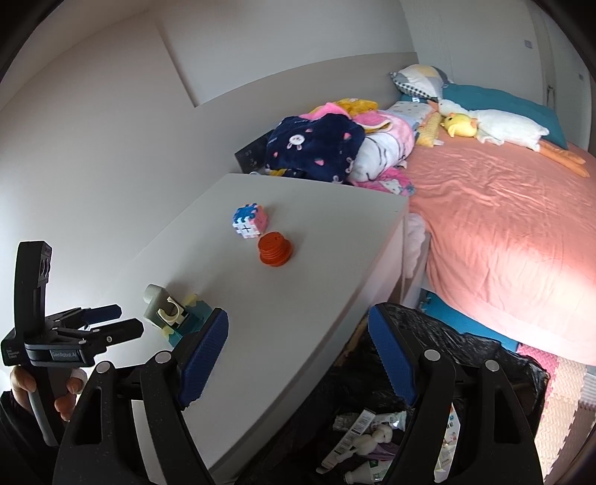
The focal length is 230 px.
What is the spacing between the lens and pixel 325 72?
73.6 centimetres

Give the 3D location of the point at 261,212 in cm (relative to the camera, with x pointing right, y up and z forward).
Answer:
(-5.9, 6.1, 35.4)

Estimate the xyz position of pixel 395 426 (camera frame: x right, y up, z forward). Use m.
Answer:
(0.179, -0.323, 0.300)

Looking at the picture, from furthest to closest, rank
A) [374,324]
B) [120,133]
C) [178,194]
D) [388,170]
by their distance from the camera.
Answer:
[388,170], [178,194], [120,133], [374,324]

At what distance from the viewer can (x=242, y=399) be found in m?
0.190

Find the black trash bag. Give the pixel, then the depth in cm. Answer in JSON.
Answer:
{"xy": [465, 358], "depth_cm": 22.6}

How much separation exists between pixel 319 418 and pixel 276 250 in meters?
0.266

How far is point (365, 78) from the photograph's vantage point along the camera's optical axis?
951 mm

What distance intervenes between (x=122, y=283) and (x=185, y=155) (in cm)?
34.9

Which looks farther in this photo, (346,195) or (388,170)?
(388,170)

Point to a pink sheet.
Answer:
(502,223)

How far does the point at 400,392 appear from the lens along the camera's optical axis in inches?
2.66

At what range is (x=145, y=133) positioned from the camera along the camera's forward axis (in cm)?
38.7

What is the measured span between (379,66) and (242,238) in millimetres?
1449

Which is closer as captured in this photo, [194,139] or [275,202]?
[275,202]

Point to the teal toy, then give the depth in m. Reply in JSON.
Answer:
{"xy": [183, 317], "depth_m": 0.253}

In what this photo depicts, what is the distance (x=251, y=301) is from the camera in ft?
0.894

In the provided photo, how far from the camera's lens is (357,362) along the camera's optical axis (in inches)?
11.94

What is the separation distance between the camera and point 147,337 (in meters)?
0.280

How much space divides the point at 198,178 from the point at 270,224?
317 millimetres
